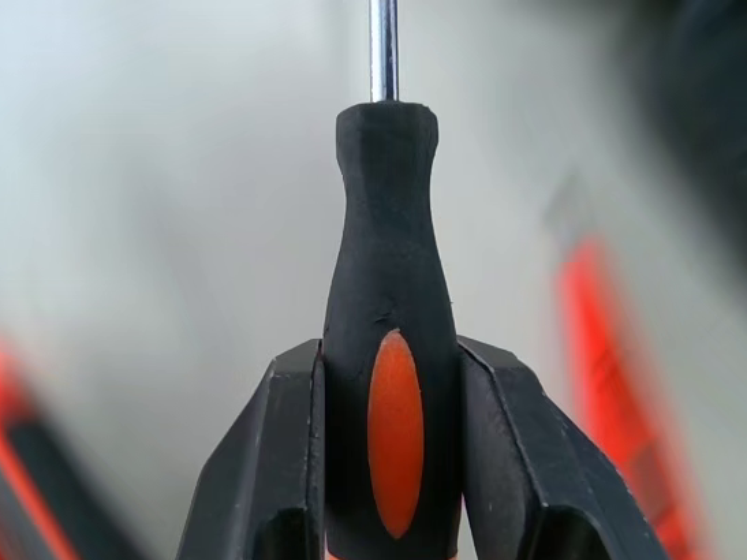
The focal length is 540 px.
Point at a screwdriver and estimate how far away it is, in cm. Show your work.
Location: (389, 355)
Edge pixels: (328, 307), (450, 305)
Apparent span = √((450 - 328)² + (307 - 305)²) = 122 px
Actual span ≈ 1.8 cm
Distance = focal length · actual span / apparent span = 540 · 1.8 / 122 = 8.0 cm
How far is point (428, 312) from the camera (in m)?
0.08
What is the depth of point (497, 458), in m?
0.07
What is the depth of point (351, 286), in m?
0.08
